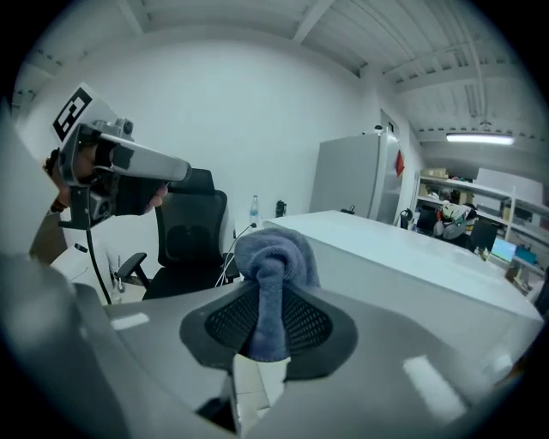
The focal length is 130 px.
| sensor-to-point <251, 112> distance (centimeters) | 84.7 |
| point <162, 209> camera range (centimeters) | 73.7 |
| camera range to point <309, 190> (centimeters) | 115.7 |
